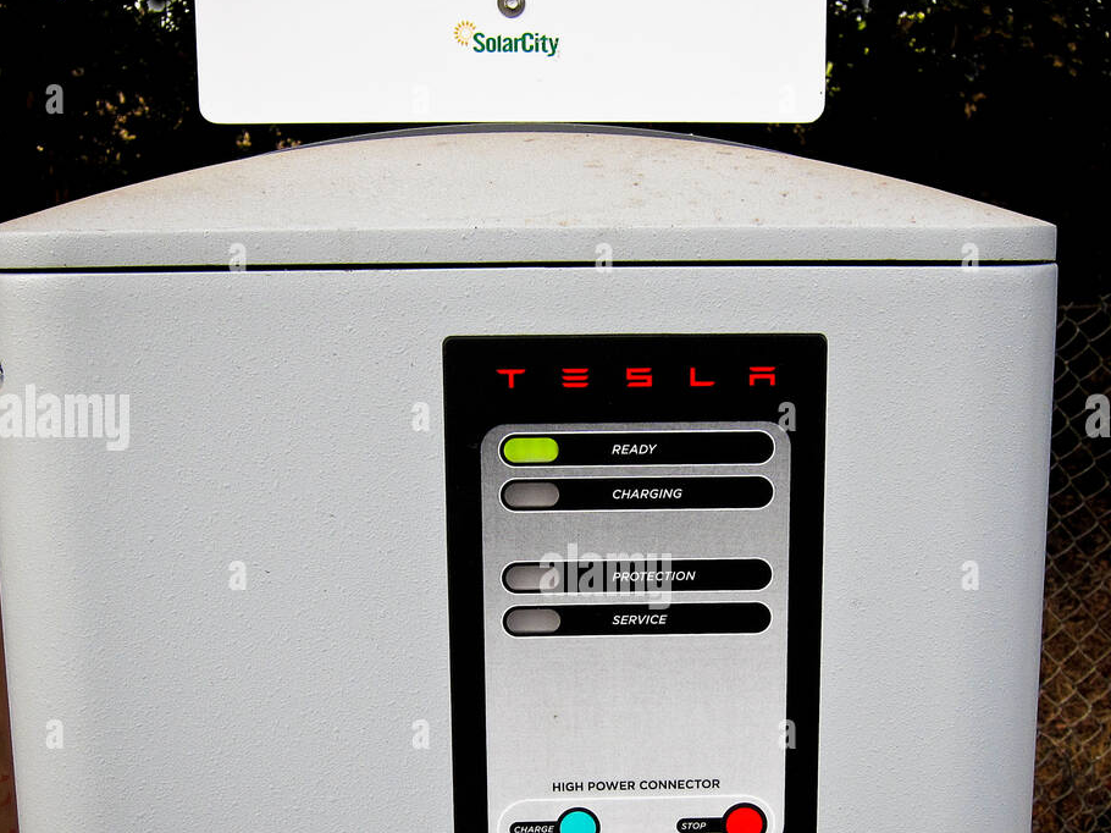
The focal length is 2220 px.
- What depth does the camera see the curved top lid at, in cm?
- 81.9 cm.
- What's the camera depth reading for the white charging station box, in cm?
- 83.9 cm.
